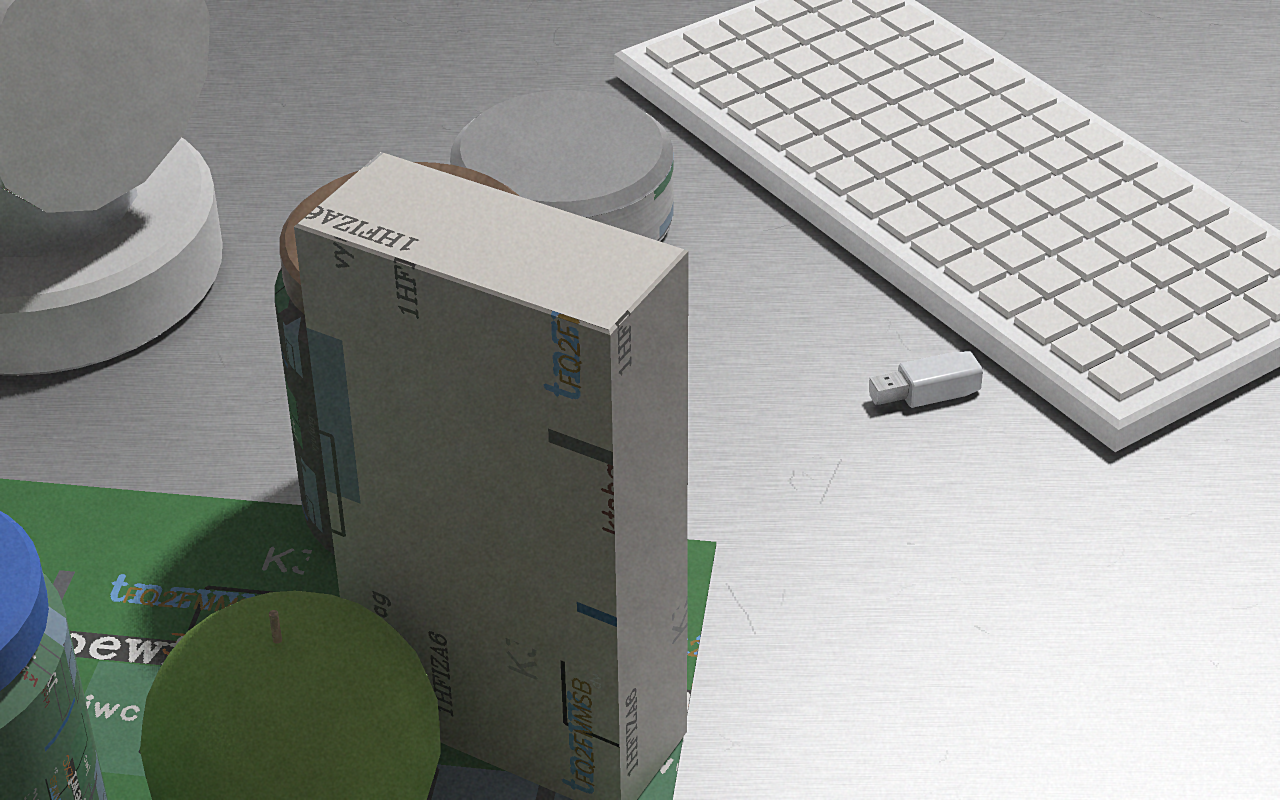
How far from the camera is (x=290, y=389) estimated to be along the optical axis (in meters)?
0.749

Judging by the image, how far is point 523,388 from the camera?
1.998ft

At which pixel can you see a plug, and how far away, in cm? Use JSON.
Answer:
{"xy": [929, 380], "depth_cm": 83.5}

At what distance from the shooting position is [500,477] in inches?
24.95

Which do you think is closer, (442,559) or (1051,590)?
(442,559)

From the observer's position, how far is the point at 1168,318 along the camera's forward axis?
852 mm

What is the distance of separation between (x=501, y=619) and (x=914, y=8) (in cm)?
44.7

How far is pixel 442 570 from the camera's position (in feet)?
2.197

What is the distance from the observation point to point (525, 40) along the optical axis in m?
1.037

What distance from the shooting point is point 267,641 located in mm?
646

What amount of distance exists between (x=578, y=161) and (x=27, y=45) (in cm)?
21.4

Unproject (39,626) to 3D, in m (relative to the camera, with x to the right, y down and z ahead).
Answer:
(-0.142, 0.054, 0.567)

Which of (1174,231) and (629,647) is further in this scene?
(1174,231)

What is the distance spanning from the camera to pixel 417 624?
27.18 inches

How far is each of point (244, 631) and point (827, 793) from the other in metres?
0.179

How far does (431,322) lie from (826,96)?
1.293 ft

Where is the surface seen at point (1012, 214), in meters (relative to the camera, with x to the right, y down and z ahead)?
(0.140, -0.070, 0.903)

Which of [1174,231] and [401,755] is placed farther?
[1174,231]
